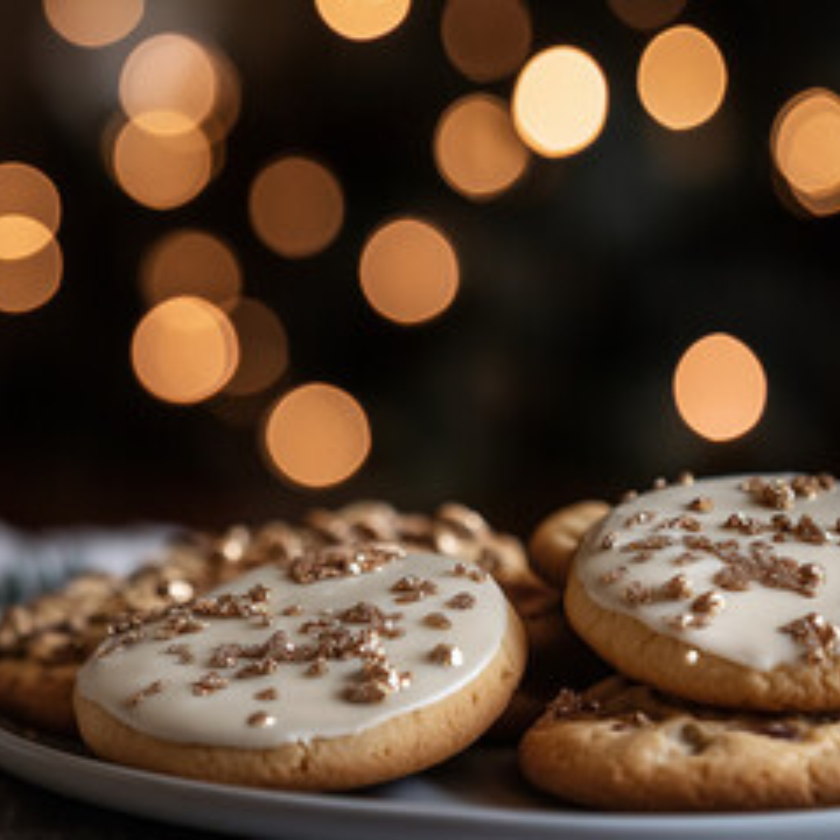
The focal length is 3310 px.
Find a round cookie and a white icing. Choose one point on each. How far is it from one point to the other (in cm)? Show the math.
Round cookie: at (743, 754), depth: about 57.7 cm
White icing: at (292, 677), depth: about 60.0 cm
Gap in the image plane: about 7.8 cm
Depth gap = 60.0 - 57.7 = 2.3 cm
Straight-line distance = sqrt(gap in the image plane^2 + depth gap^2) = sqrt(7.8^2 + 2.3^2) = 8.1 cm
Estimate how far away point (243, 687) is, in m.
0.599
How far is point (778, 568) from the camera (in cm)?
60.7
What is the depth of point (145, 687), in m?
0.607
